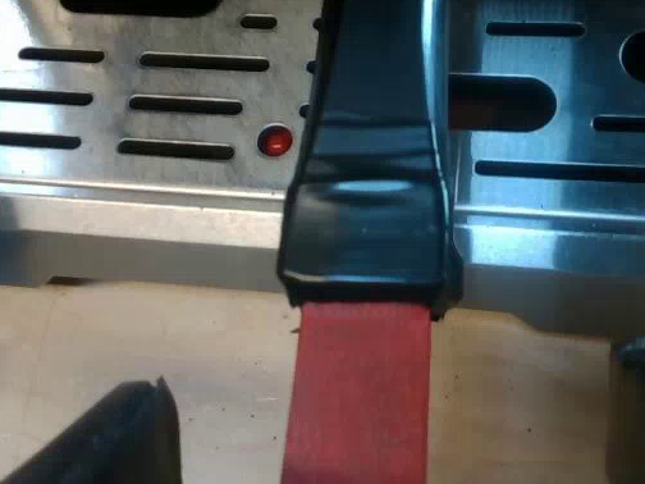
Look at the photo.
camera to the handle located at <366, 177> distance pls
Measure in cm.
Around 11.7cm.

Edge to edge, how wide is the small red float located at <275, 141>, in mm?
Around 11mm.

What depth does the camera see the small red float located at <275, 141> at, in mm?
Around 240mm.

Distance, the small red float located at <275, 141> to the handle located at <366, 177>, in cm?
Around 12.8cm.

